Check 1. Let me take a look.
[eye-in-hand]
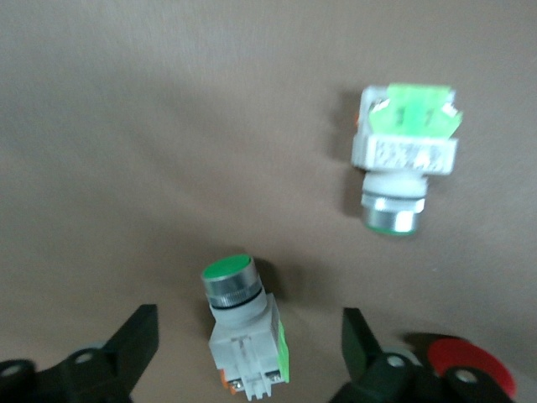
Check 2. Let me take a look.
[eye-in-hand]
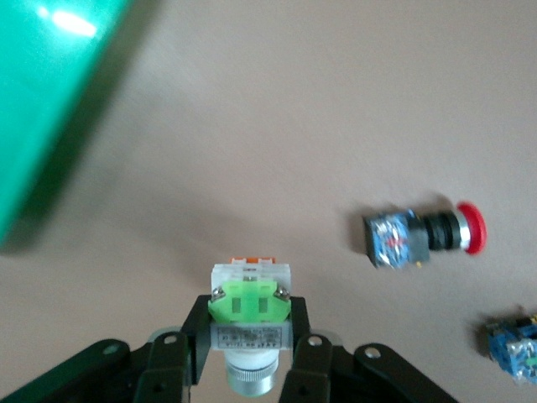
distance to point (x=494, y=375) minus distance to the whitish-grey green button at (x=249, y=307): 4.9 in
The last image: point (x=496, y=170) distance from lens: 9.6 in
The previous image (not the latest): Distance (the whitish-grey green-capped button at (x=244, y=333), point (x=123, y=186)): 3.8 in
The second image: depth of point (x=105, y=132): 9.6 in
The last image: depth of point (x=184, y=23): 9.1 in
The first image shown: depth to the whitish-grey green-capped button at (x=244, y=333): 5.8 in
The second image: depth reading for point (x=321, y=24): 9.1 in
